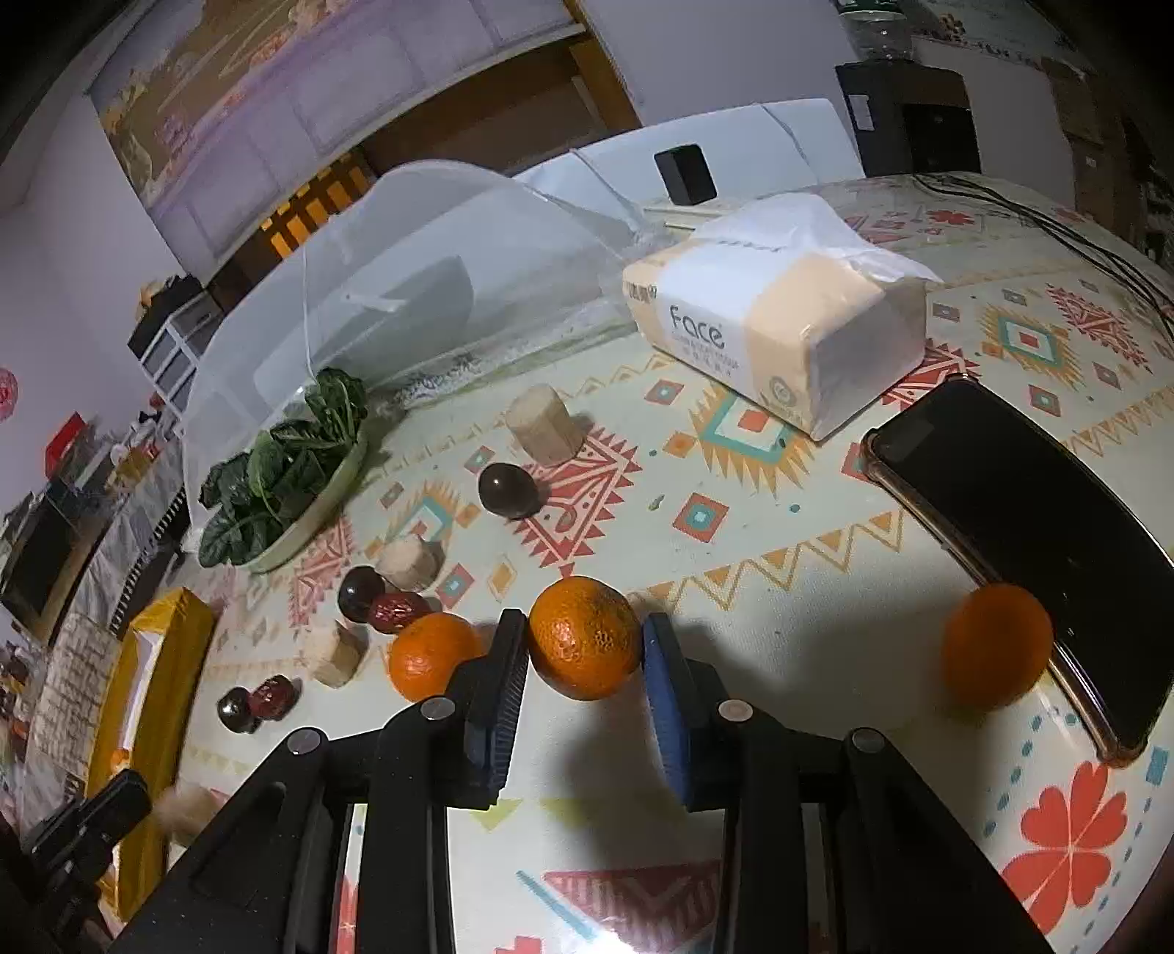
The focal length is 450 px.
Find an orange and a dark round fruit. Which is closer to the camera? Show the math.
Orange: pixel (585, 630), depth ≈ 11.1 cm
Dark round fruit: pixel (507, 492), depth ≈ 20.0 cm
Compare the depths: 11.1 < 20.0
Closer: orange
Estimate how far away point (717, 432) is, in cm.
19.5
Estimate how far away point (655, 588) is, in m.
0.157
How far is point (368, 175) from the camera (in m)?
1.012
